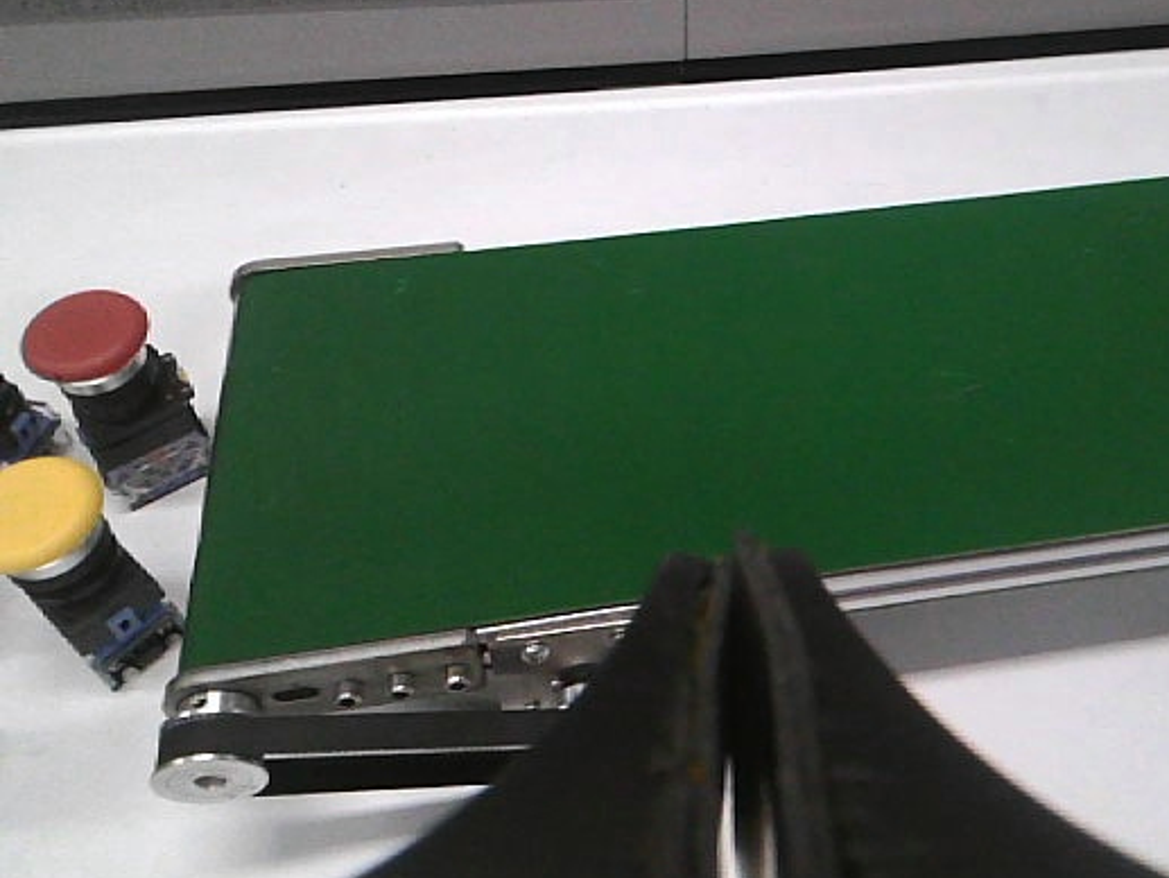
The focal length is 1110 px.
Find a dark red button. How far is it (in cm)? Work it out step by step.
Pixel: (87, 336)
Endpoints: (23, 336), (145, 336)
Span in the image = 145 − 23 = 122 px
True span ≈ 3.8 cm
Depth = focal length × true span / span in the image = 1110 × 3.8 / 122 = 34.6 cm
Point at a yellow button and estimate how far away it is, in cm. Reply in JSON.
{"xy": [53, 498], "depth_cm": 32.0}
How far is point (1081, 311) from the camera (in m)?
0.384
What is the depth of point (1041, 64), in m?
0.596
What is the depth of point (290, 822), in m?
0.337
